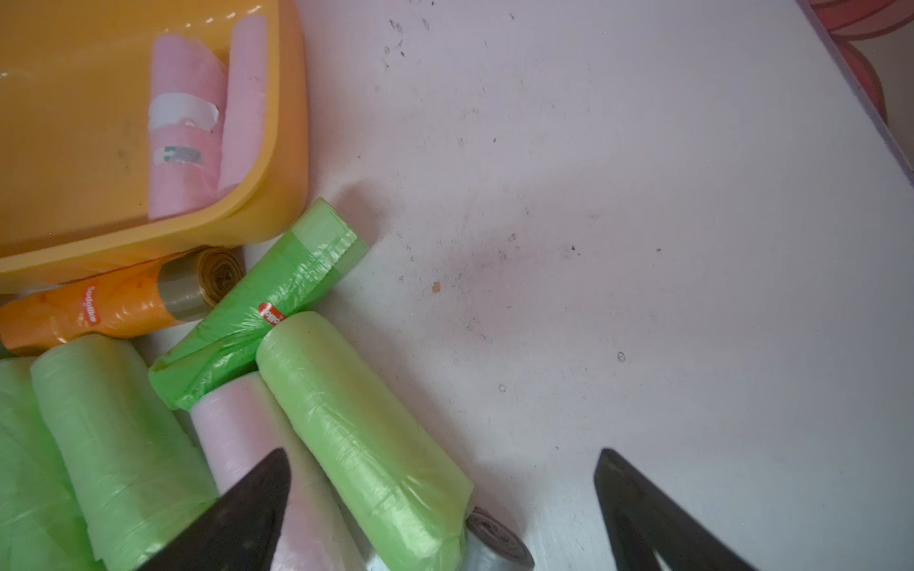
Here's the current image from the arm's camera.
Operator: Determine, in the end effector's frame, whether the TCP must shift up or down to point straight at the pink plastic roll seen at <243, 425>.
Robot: down
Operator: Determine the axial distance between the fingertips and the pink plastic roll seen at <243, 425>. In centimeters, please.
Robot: 6.6cm
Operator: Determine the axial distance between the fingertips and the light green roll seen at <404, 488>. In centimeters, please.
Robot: 4.0cm
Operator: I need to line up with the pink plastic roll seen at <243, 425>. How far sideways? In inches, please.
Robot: 4.5in left
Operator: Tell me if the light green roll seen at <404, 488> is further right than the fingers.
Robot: nope
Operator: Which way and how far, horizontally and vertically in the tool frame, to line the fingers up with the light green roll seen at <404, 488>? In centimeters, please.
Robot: 1.9cm left and 7.1cm down
